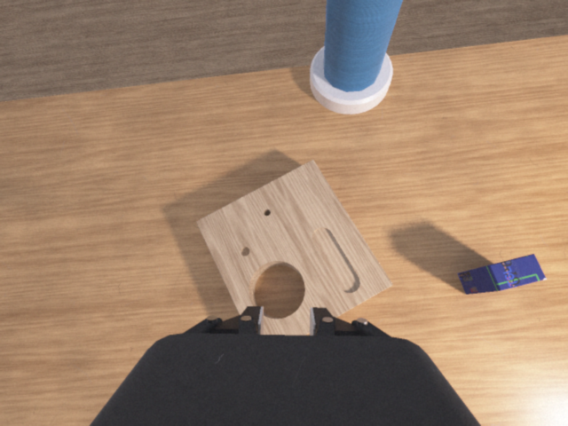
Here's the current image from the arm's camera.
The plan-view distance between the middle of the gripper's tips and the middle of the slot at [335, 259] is 6.0 cm.
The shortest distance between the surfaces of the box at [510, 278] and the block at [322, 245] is 6.7 cm.
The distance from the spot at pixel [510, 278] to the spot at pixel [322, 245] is 14.5 cm.
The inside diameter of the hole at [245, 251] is 0.9 cm.
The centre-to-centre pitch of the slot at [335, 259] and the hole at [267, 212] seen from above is 7.6 cm.
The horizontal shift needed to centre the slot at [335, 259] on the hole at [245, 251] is 8.1 cm.
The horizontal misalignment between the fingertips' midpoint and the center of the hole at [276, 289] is 2.8 cm.
